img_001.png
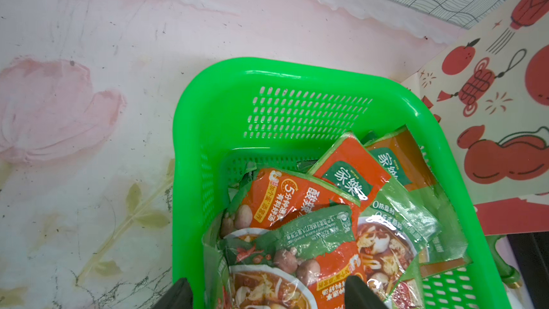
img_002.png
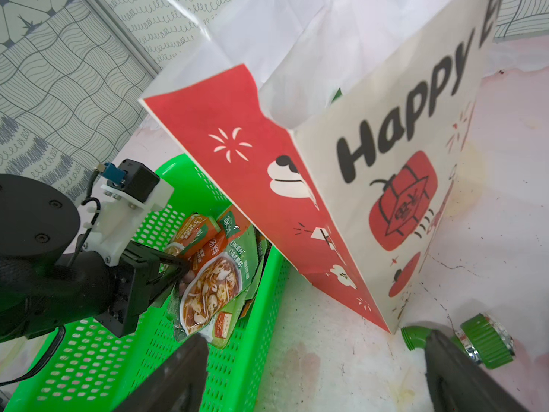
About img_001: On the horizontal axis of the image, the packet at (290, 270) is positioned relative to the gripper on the right.
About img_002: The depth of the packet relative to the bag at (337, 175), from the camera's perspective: farther.
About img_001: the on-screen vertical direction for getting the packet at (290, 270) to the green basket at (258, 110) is up
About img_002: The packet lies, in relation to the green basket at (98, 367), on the right side of it in the image.
